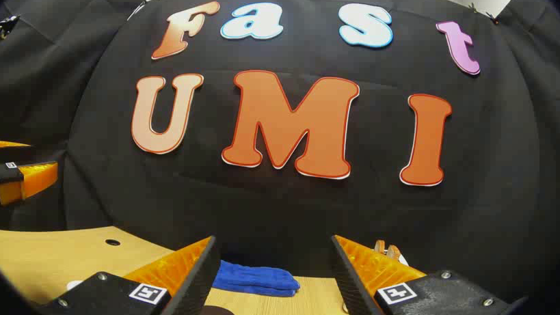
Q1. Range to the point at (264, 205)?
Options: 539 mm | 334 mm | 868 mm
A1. 539 mm

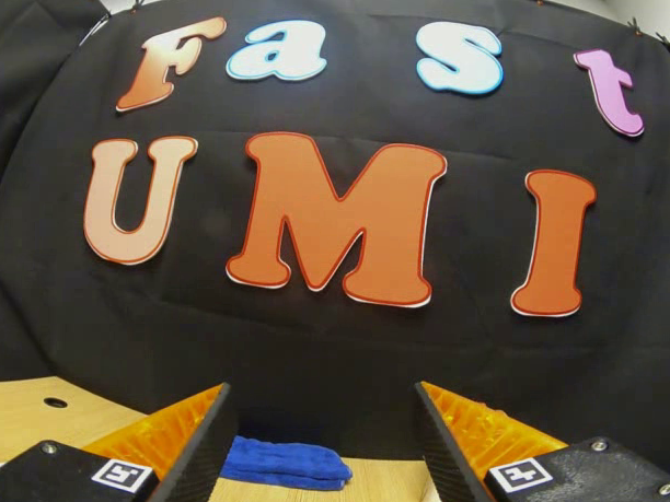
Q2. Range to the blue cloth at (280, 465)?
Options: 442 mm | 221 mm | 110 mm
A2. 442 mm

